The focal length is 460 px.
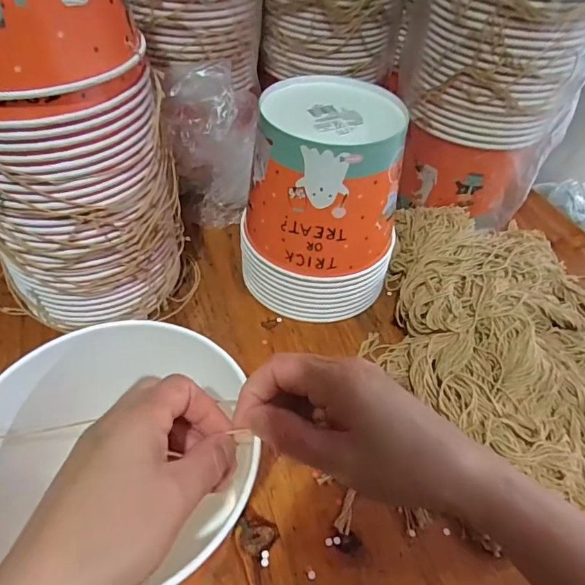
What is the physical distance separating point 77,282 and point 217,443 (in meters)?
0.241

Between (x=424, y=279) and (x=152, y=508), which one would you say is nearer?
(x=152, y=508)

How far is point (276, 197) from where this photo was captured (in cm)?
40.3

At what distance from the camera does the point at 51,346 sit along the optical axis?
0.950 feet

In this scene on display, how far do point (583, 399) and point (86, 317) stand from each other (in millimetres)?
458

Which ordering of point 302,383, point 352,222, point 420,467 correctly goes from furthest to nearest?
point 352,222 → point 302,383 → point 420,467

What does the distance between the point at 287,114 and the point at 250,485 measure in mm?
299

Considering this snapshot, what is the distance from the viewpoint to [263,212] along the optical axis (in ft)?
1.399

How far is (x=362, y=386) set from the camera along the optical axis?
0.764 feet

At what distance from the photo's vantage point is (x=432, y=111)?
50.7 centimetres

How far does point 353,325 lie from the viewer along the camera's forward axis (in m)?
0.491

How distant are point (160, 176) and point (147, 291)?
0.375ft

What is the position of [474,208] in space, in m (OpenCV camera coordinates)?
(0.231, -0.107, 0.581)

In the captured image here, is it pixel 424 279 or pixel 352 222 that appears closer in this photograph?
pixel 352 222

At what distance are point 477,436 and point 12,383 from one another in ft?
1.116

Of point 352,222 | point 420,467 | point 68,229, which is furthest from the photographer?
point 352,222

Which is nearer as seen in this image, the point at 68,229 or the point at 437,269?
the point at 68,229

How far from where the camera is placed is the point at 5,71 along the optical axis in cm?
27.9

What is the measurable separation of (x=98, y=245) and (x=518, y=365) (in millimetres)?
379

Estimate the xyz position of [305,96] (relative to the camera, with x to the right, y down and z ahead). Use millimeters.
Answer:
(12, -180, 421)

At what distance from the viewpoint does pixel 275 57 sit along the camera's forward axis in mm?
572

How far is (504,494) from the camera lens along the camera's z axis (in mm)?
220

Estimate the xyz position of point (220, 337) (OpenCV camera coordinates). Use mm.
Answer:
(-73, 46, 468)
